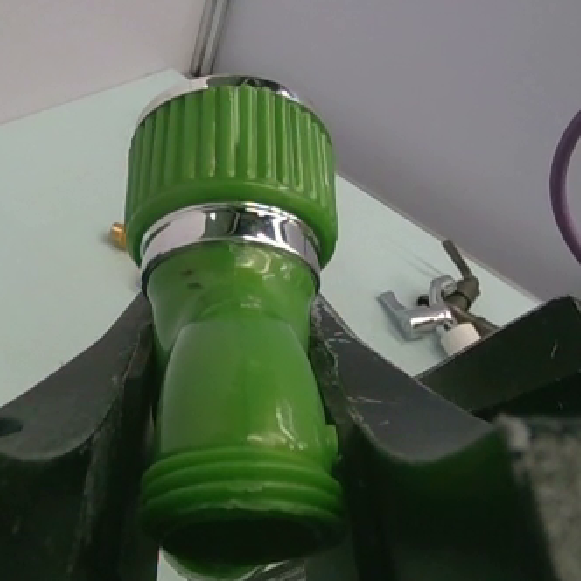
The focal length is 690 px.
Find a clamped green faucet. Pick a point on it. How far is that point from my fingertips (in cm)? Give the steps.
Where the fingertips would meet: at (232, 296), depth ≈ 14.9 cm
Clamped green faucet: at (231, 165), depth ≈ 10.7 cm
Ahead = object depth - fingertip depth = 10.7 - 14.9 = -4.2 cm
Right of the fingertips ≈ 0.0 cm
Down from the fingertips ≈ -2.5 cm
Total distance = √(ahead² + right² + down²) = √((-4.2)² + 0.0² + (-2.5)²) = 4.9 cm
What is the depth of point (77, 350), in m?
0.60
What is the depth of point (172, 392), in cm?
8.8
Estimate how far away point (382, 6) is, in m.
0.88
